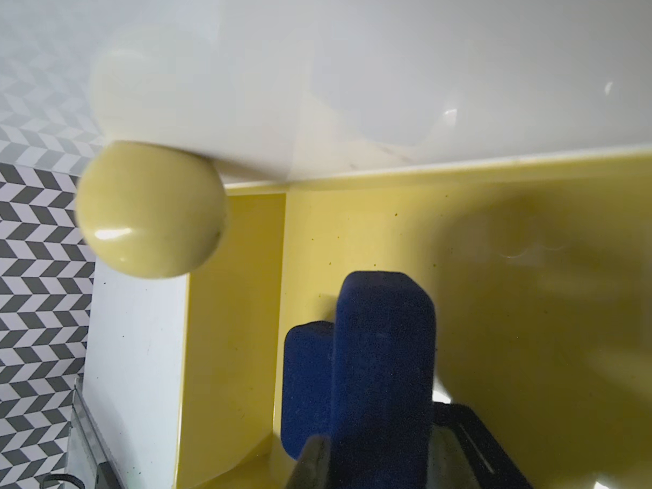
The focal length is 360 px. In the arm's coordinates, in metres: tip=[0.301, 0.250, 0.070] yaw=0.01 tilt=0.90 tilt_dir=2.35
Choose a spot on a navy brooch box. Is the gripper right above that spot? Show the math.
Navy brooch box: at (385, 392)
Going straight down, the gripper lands at: (453, 401)
Offset right in the picture ~ 0.017 m (measured parallel to the ground, though from here the point appears left of the landing spot)
Offset up in the picture ~ 0.017 m
Picture right, in the arm's axes = (cos(yaw), sin(yaw)) = (cos(0.01), sin(0.01)) = (1.000, 0.010)
Picture up, in the arm's axes = (-sin(yaw), cos(yaw)) = (-0.010, 1.000)
Move = offset right * picture right + offset up * picture up = 0.017 * (1.000, 0.010) + 0.017 * (-0.010, 1.000) = (0.017, 0.017) m
New position = tip + move = (0.301, 0.250) + (0.017, 0.017) = (0.318, 0.267) m
Distance to move = sqrt(0.017**2 + 0.017**2) = 0.024 m
Lined up (within 0.02 m)? 0.024 >= 0.02, so no
